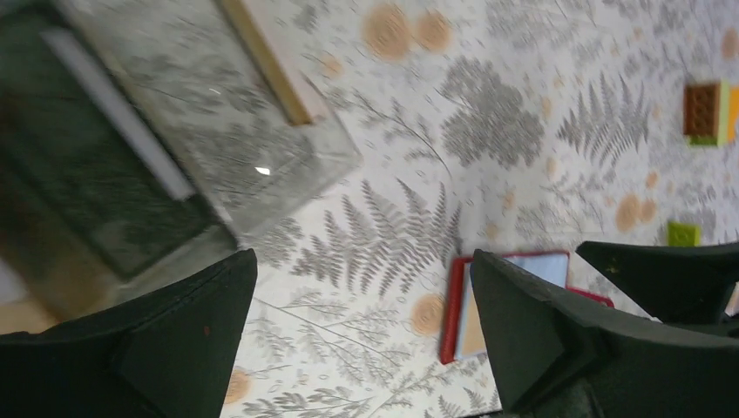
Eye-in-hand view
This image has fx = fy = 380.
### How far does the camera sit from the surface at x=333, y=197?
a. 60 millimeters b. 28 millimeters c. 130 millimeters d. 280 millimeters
d

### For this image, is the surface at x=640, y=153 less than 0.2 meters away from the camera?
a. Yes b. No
b

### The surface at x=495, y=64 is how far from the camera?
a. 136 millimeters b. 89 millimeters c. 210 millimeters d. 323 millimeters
d

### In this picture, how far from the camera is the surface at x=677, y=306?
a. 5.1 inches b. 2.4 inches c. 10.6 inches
c

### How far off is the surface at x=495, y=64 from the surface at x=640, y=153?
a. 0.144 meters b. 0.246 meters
b

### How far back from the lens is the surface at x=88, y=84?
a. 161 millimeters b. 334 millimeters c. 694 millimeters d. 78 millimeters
a

